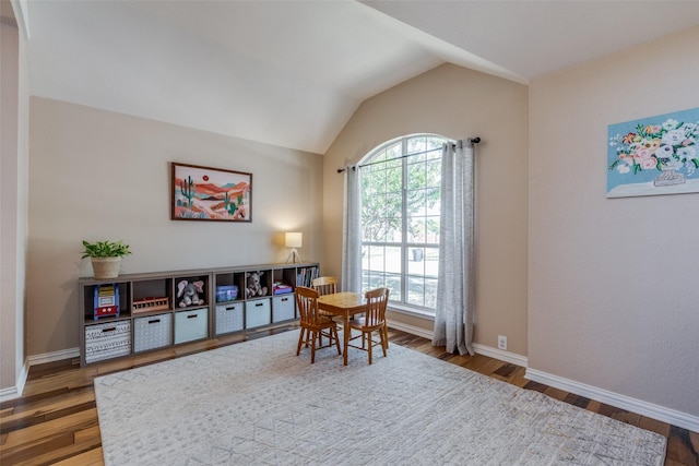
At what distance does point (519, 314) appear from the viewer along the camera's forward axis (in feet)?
10.1

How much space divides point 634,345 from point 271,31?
4018 millimetres

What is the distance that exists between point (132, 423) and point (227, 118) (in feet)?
11.1

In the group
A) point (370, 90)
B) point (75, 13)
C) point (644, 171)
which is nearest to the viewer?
point (644, 171)

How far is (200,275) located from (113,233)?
1017 millimetres

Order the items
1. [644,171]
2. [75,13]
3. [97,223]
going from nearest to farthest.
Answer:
[644,171]
[75,13]
[97,223]

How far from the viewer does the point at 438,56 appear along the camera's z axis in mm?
3412

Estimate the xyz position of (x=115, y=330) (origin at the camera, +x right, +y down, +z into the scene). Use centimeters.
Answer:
(-238, 99, 322)

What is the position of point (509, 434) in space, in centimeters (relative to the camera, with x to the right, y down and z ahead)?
(102, 129, 203)

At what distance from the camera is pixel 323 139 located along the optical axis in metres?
5.04

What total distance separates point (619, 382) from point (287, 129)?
4.51 meters

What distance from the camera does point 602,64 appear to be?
7.97 ft

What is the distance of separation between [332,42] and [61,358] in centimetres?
424

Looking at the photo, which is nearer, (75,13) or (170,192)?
(75,13)

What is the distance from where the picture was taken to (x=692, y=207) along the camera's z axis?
208 cm

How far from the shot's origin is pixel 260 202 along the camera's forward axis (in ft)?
15.2

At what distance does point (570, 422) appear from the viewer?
7.08 feet

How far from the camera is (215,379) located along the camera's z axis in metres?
2.81

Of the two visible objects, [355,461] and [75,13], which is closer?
[355,461]

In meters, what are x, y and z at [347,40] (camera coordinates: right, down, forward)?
(-0.02, -1.96, 3.24)

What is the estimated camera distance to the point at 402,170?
13.8 feet

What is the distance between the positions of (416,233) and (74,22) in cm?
395
